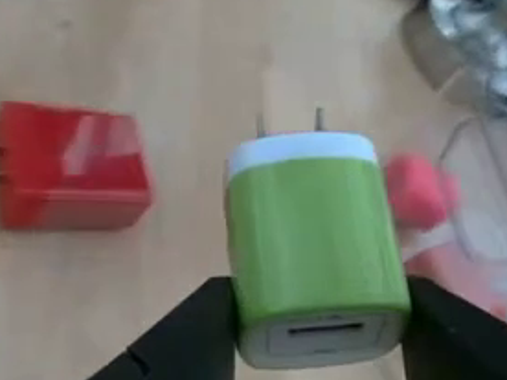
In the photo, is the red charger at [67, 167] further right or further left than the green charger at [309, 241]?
left
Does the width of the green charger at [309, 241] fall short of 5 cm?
yep
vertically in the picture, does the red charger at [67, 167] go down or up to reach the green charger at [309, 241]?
down
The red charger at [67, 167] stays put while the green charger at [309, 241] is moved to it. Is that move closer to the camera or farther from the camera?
farther
